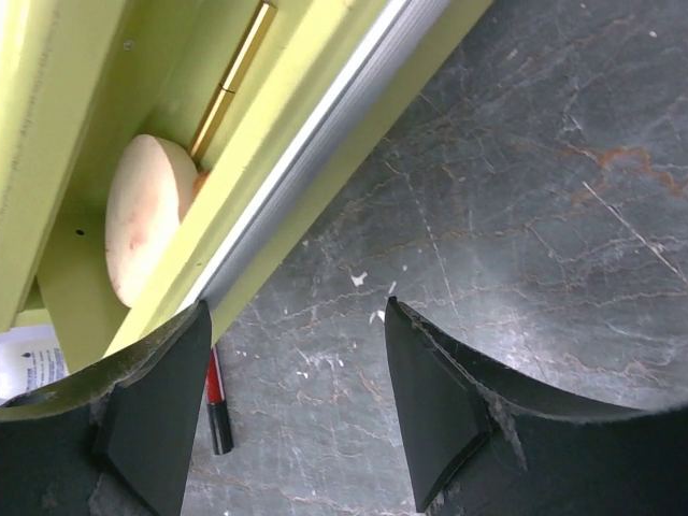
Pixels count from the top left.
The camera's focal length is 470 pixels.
farther item, the slim gold tube at 241,65 vs the surface at 406,343 = slim gold tube at 241,65
farther item, the surface at 246,406 vs the surface at 639,31 = surface at 246,406
farther item, the surface at 560,326 vs the surface at 505,427 = surface at 560,326
the surface at 135,155 z distance from camera (inches) = 9
the surface at 467,80 z-depth (inches) = 9
spatial distance the surface at 406,343 to the slim gold tube at 241,65 (inches) = 7
straight-line distance the surface at 246,406 to the surface at 639,31 (inches) = 12
